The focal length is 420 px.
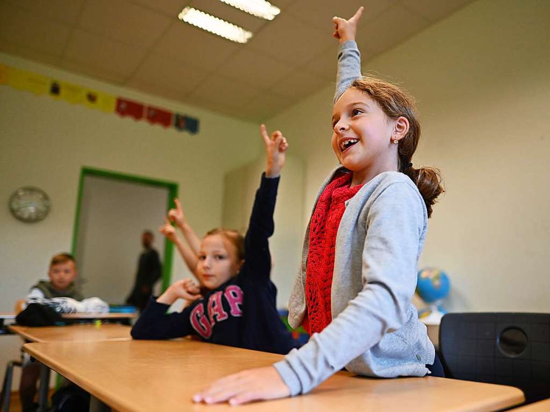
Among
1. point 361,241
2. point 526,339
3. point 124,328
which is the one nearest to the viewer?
point 361,241

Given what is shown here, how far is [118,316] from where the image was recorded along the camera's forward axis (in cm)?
253

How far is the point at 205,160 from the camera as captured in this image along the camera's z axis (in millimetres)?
4883

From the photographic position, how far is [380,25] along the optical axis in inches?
125

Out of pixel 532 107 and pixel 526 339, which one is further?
pixel 532 107

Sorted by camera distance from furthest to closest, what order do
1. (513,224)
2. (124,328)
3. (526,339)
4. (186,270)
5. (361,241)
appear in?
(186,270) → (513,224) → (124,328) → (526,339) → (361,241)

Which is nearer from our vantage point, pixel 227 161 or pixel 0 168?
pixel 0 168

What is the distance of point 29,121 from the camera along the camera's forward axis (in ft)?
12.7

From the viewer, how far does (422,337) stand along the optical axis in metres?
0.75

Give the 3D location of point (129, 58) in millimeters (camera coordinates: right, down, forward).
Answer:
(-1335, -1353, 3832)

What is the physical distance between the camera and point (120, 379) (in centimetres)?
65

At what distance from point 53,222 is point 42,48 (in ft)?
5.11

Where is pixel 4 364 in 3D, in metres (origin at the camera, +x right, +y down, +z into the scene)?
(-2.24, 1.32, 3.47)

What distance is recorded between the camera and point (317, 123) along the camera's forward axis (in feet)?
13.9

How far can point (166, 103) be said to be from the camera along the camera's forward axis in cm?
468

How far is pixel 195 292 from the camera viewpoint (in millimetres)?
1572

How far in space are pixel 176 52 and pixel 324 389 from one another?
3.62 meters

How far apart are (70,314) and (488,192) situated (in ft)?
8.64

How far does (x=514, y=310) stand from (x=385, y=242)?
7.17ft

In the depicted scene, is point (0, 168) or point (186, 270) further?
point (186, 270)

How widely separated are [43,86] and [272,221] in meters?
3.51

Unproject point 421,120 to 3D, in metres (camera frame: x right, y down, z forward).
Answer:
(1.08, -0.63, 3.09)

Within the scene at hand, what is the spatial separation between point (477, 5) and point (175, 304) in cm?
384
